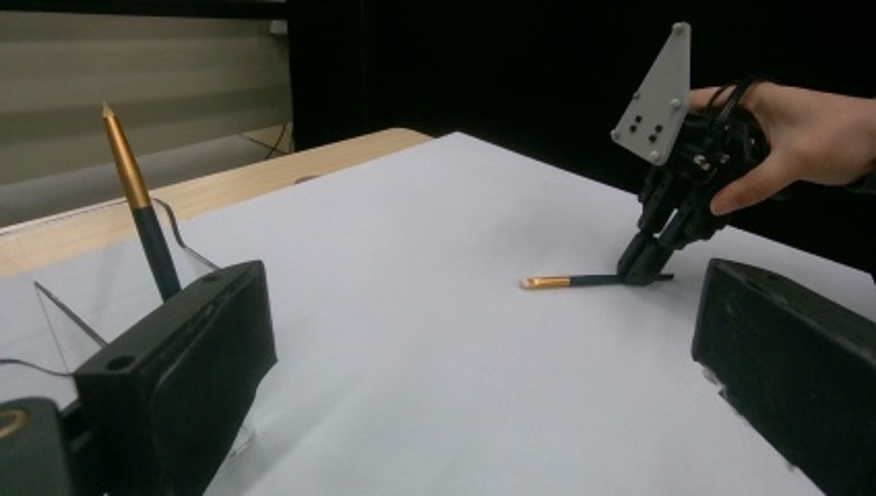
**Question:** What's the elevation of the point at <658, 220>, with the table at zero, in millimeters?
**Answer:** 54 millimetres

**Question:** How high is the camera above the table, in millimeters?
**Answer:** 194 millimetres

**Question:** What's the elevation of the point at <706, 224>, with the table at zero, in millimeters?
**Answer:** 72 millimetres

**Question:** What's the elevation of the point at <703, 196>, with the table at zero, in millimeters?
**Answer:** 89 millimetres

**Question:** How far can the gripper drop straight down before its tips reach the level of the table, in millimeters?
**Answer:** 131 millimetres

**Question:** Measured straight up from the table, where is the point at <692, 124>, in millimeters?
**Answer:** 136 millimetres

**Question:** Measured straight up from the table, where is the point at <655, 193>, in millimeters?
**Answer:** 72 millimetres

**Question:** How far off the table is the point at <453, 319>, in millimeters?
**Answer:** 0 millimetres

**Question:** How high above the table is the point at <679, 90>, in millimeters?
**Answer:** 155 millimetres

